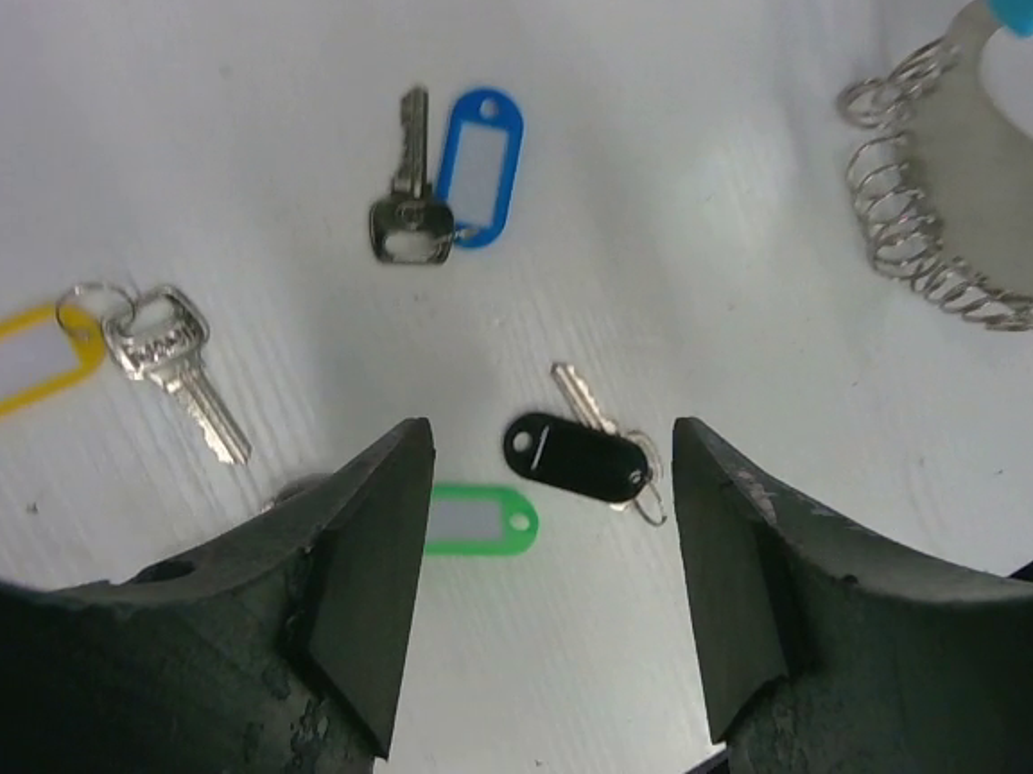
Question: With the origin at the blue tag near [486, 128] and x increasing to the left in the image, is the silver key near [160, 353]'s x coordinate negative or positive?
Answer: positive

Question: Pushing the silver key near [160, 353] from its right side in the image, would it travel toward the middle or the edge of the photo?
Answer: the edge

